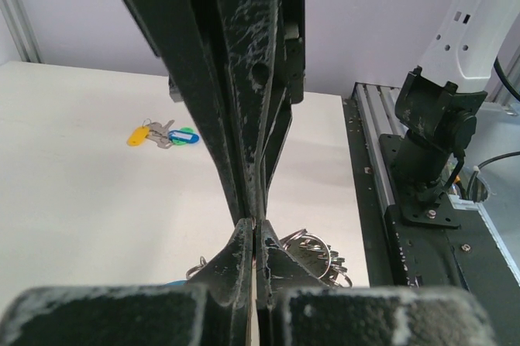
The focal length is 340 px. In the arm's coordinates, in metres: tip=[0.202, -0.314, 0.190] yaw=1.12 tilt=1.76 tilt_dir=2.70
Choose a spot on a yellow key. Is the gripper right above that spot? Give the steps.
Yellow key: pixel (142, 131)
Where the gripper would land: below the image
Offset right in the image ~ -0.174 m
Offset up in the image ~ 0.358 m
Image right, in the arm's axes = (cos(yaw), sin(yaw)) = (cos(1.12), sin(1.12)) = (0.436, 0.900)
Image up, in the arm's axes = (-sin(yaw), cos(yaw)) = (-0.900, 0.436)
Move = offset right * image right + offset up * image up = -0.174 * (0.436, 0.900) + 0.358 * (-0.900, 0.436) = (-0.398, -0.001) m
Target = tip + move = (0.202, -0.314) + (-0.398, -0.001) = (-0.196, -0.315) m
Distance to move = sqrt((-0.398)**2 + (-0.001)**2) = 0.398 m
Lined up (within 0.02 m)? 0.398 >= 0.02, so no
